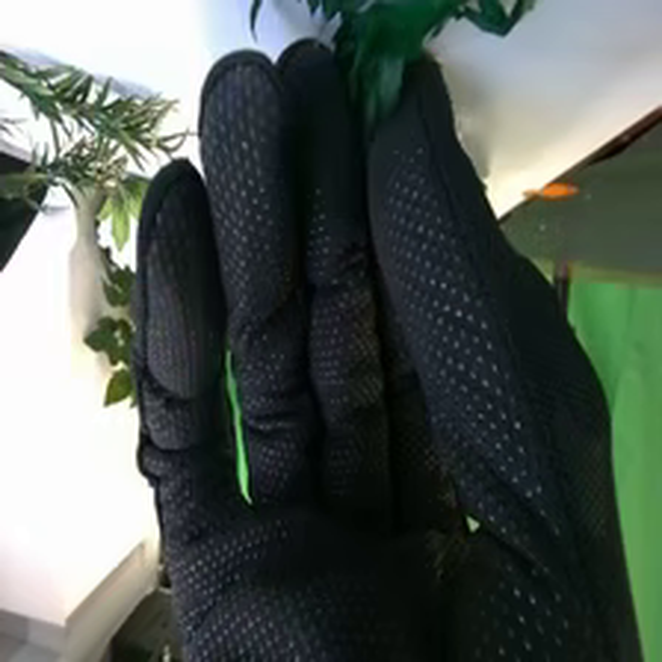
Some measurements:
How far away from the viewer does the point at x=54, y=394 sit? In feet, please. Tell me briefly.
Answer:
Its depth is about 7.9 ft.
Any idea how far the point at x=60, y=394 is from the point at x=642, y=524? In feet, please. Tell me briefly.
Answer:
I get 10.9 ft.
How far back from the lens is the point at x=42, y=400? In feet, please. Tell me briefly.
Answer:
It's about 7.9 ft away.
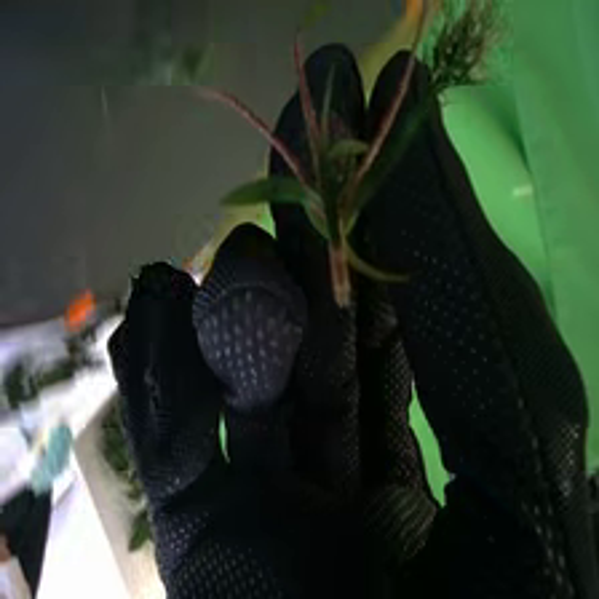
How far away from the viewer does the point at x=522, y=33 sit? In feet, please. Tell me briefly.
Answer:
Its depth is about 3.3 ft.
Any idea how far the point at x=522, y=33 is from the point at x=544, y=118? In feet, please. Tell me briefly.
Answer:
I get 0.6 ft.
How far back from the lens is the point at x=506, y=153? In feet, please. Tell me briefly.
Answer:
It's about 3.5 ft away.
